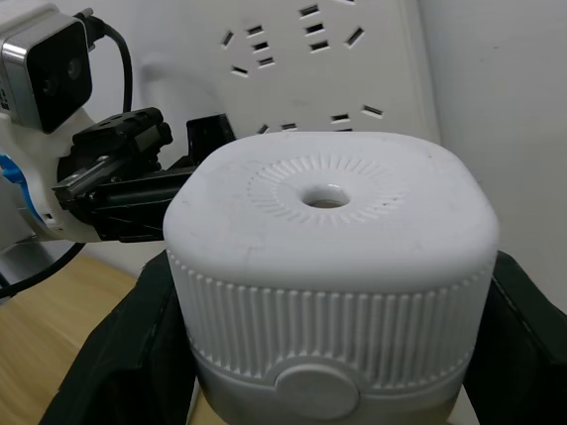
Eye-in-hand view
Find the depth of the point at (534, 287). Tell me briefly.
Roughly 2.8 inches.
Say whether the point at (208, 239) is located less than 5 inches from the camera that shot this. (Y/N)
Y
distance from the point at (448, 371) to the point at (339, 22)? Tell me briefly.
Roughly 4.6 inches.
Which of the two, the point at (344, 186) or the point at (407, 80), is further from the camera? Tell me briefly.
The point at (407, 80), by depth.
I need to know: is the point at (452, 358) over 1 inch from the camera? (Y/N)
Y
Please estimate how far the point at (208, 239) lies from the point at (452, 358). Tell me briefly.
Straight line: 1.8 inches.
